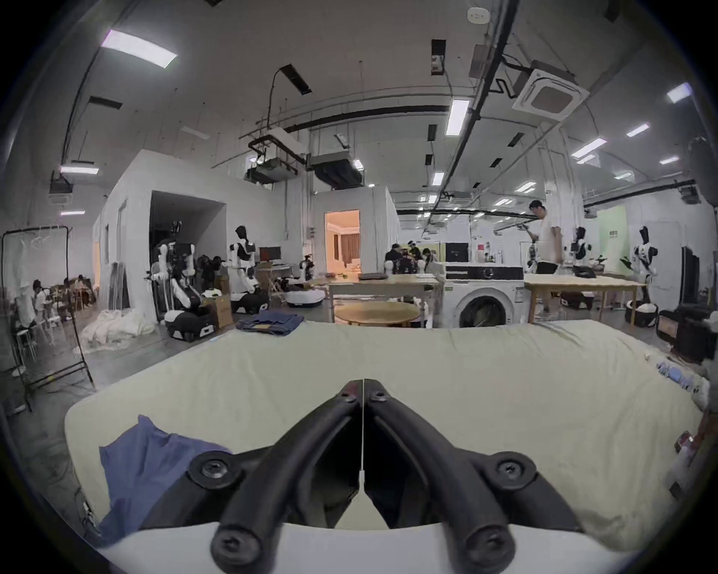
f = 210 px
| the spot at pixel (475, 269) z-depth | 1.23 meters. |
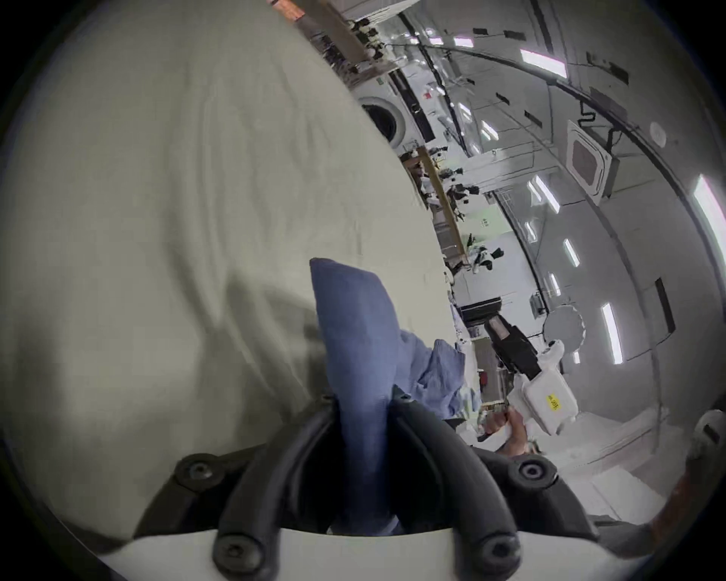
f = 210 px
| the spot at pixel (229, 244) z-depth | 0.11 meters. |
